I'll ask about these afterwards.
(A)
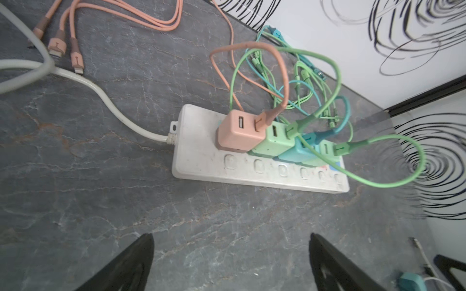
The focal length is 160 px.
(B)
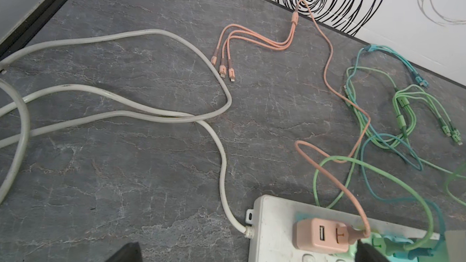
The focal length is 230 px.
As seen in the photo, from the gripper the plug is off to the right.
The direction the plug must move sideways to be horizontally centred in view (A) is right.
